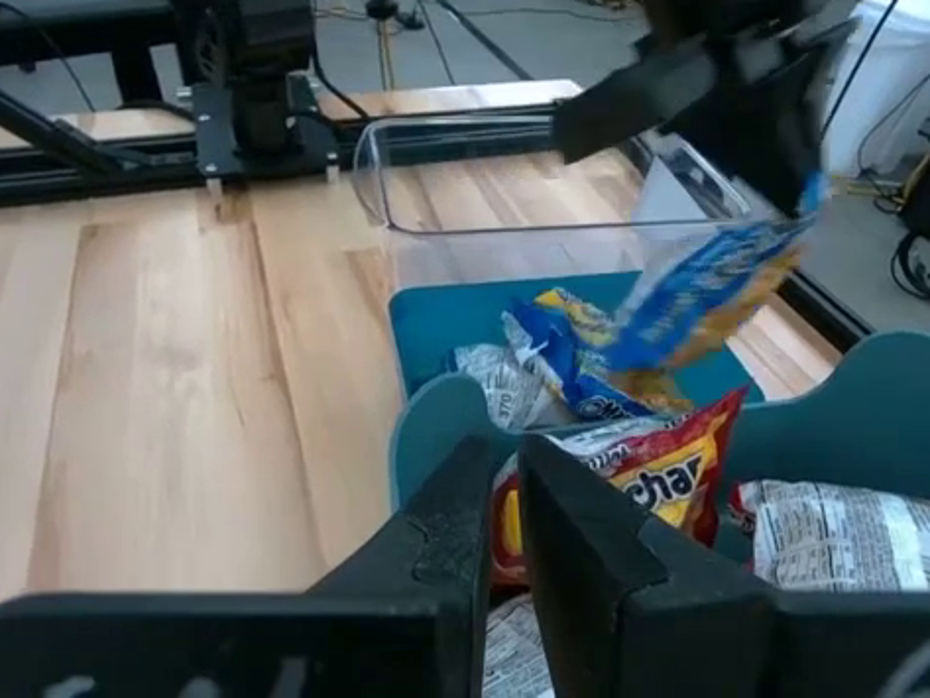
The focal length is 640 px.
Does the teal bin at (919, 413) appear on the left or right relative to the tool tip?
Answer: Right
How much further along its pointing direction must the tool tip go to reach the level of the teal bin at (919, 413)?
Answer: 17.0 cm
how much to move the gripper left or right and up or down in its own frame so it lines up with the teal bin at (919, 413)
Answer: Right by 20.8 cm / down by 7.6 cm
